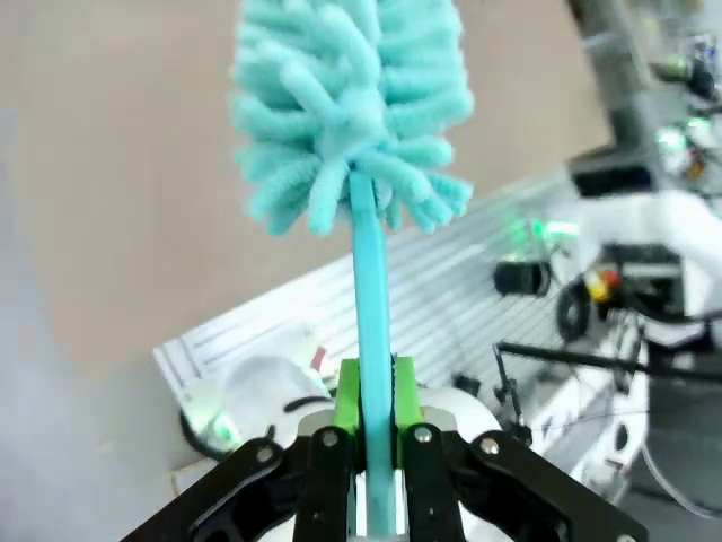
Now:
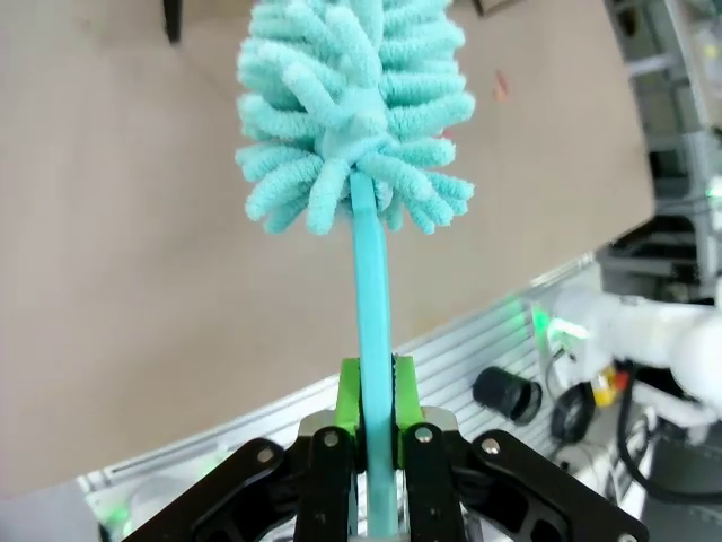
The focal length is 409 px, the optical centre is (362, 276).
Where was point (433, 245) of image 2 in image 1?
[465, 135]
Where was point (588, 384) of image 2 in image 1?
[582, 281]
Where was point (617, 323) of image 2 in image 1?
[598, 215]
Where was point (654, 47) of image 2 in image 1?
[602, 26]
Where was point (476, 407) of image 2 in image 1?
[497, 295]
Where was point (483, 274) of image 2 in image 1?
[498, 161]
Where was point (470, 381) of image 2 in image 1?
[490, 271]
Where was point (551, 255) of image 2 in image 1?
[541, 154]
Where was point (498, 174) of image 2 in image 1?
[498, 93]
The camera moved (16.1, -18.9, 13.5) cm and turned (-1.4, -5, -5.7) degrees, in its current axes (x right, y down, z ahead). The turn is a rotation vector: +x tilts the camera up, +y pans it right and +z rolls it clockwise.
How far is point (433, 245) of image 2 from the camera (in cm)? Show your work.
Same point in image 1: (465, 135)
Lens distortion: too large to triangulate
Estimated depth: about 47.2 cm
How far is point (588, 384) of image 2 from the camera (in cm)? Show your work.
Same point in image 1: (582, 281)
Lens distortion: too large to triangulate
Estimated depth: about 83.9 cm
